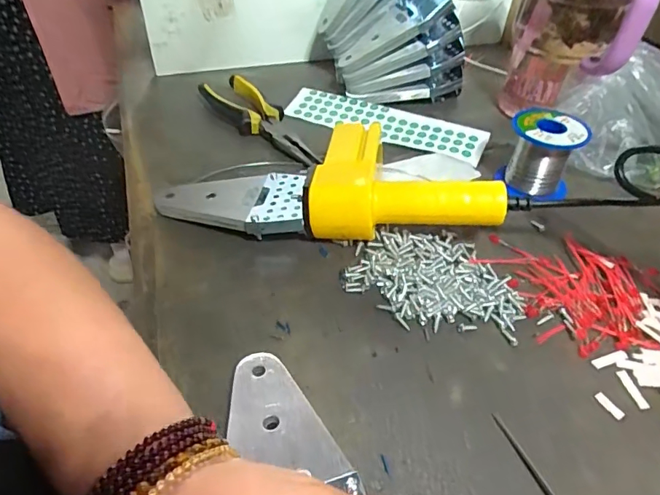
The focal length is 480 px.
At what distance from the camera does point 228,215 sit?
1.219 feet

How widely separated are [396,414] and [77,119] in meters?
0.915

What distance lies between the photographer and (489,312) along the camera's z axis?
339mm

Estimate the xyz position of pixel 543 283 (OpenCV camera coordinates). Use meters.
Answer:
(0.160, 0.027, 0.359)

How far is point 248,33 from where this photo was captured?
0.563m

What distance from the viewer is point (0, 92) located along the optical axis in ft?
3.114

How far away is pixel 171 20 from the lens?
0.542m

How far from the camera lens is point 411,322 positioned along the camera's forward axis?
33.1 centimetres

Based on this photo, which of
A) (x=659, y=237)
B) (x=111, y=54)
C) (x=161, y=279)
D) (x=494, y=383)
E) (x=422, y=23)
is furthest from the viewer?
(x=111, y=54)

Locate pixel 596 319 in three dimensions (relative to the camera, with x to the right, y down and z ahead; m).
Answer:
(0.188, 0.051, 0.337)

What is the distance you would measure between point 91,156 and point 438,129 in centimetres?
77.8

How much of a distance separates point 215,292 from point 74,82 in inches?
32.21

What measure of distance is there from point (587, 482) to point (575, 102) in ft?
1.183

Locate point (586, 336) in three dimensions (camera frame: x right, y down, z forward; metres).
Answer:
(0.176, 0.061, 0.328)

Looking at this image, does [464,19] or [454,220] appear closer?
[454,220]

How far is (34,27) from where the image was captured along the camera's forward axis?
2.877ft

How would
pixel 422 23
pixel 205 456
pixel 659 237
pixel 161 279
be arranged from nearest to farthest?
pixel 205 456
pixel 161 279
pixel 659 237
pixel 422 23

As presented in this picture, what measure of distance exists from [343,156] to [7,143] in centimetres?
95.7

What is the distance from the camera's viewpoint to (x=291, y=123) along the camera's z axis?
515mm

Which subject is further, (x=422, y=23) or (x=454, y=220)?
(x=422, y=23)

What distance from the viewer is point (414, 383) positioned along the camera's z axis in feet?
0.975

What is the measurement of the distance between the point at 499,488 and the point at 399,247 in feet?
0.597

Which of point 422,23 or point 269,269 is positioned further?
point 422,23
